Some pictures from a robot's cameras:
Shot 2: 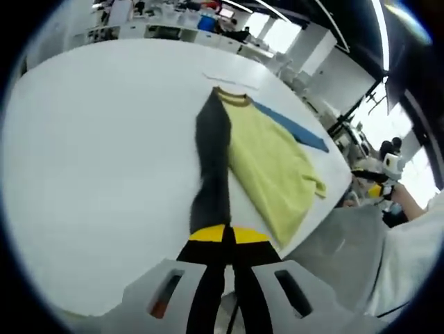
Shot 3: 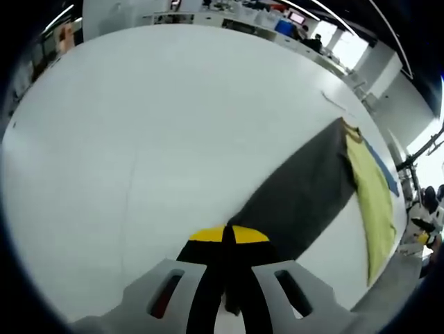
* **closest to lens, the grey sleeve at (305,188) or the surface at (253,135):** grey sleeve at (305,188)
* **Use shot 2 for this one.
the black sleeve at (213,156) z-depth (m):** 0.25
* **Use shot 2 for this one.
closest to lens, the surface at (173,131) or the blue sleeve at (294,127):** surface at (173,131)
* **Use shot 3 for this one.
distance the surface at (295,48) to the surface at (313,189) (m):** 2.44
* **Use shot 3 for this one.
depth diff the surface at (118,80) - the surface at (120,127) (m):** 0.04
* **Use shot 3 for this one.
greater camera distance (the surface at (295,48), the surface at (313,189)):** surface at (295,48)
